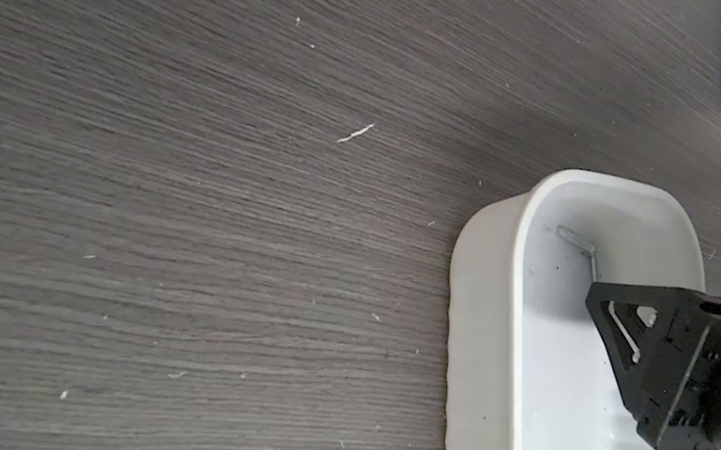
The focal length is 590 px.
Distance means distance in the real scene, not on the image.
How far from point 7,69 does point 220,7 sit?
0.278 feet

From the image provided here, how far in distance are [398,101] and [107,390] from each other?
0.597ft

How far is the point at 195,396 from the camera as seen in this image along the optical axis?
0.247 m

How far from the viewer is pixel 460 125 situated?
331 millimetres

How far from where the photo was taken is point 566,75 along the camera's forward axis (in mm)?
383

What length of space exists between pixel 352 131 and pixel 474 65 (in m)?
0.095

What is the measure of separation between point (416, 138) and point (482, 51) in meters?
0.074

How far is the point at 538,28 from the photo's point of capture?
0.372 meters

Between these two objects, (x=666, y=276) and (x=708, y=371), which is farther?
(x=666, y=276)

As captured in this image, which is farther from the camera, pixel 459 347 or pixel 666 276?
pixel 666 276

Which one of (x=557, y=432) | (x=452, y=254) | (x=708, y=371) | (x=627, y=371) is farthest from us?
(x=557, y=432)

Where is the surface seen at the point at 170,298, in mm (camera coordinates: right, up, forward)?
(-73, -27, 245)

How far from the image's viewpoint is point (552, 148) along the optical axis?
37.2 cm

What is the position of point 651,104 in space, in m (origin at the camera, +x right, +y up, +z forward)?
(0.225, 0.087, 0.434)

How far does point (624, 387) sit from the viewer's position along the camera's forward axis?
27.5 centimetres

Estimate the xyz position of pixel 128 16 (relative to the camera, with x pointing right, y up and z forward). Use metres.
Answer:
(-0.090, 0.078, 0.246)

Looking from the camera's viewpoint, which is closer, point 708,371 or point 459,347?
point 708,371

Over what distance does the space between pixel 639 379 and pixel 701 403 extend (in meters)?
0.028

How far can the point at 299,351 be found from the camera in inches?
10.66

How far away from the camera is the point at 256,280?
0.264 meters

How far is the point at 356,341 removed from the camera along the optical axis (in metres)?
0.286

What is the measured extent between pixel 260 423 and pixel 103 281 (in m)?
0.084

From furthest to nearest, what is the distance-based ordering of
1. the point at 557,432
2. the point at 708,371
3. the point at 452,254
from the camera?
the point at 557,432
the point at 452,254
the point at 708,371
